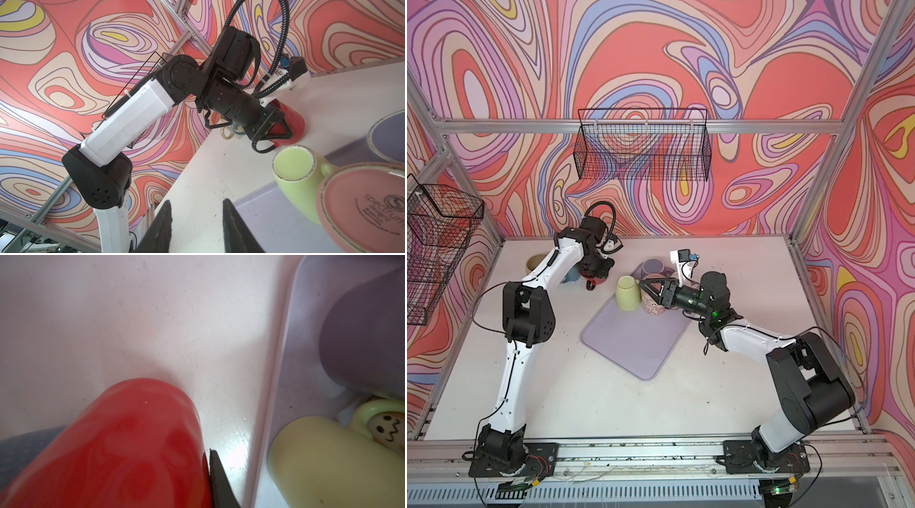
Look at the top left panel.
In 3D, how far are the fingertips from the red mug near <293, 122>, in millimeters? A rough figure will do. Just the number.
303
